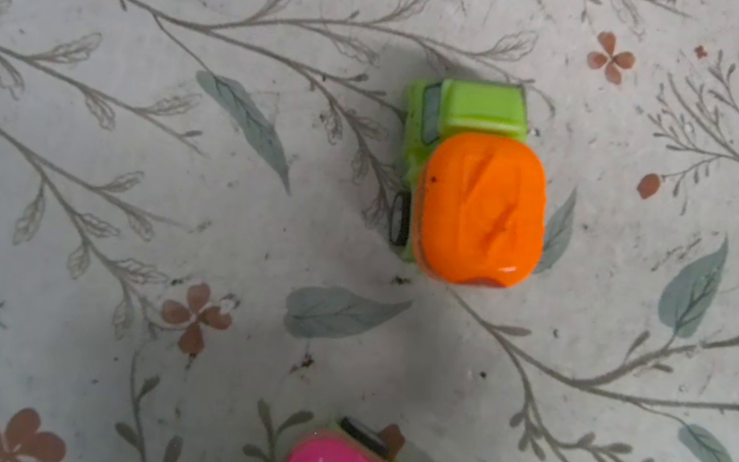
Prompt: Quick one: depth of the orange-topped car located at (475, 190)? Round it.
Response: Close to 11 cm.

Prompt: Quick one: depth of the spot at (56, 297)? Round it.
Response: Close to 12 cm.

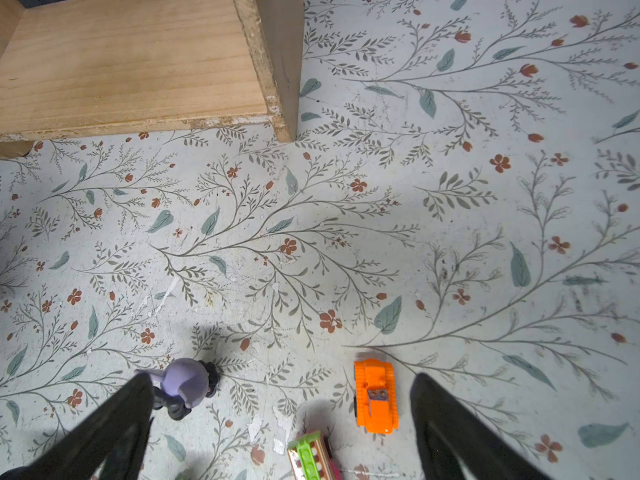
Prompt: Quick one: depth of the spot at (489, 228)? Round it.
Response: Close to 26 cm.

Prompt: Quick one: depth of the orange car located at (375, 395)? Round it.
Response: Close to 20 cm.

